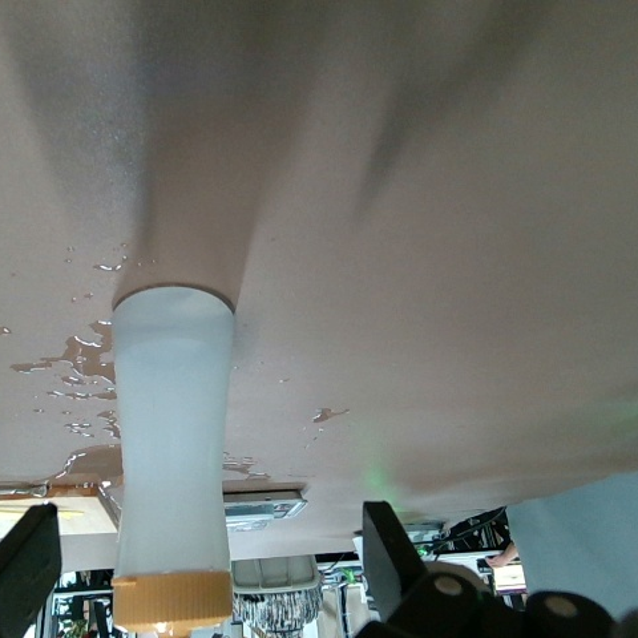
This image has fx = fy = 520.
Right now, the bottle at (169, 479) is 8 centimetres from the gripper tips.
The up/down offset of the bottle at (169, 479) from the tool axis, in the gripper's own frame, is 2 centimetres down.
